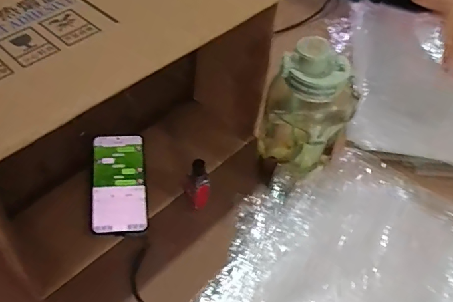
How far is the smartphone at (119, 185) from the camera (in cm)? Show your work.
Edges: (119, 136), (119, 235)
Actual span parallel to the image plane ~ 14.0 cm
Span in pixels = 235 - 136 = 99 px
Focal length ~ 420 px
Depth = focal length * actual span / span in pixels = 420 * 14.0 / 99 = 59.4 cm
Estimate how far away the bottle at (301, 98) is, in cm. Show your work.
Edges: (331, 44), (268, 178)
Actual span parallel to the image plane ~ 19.4 cm
Span in pixels = sqrt((331 - 268)**2 + (178 - 44)**2) = 148 px
Depth = focal length * actual span / span in pixels = 420 * 19.4 / 148 = 55.1 cm
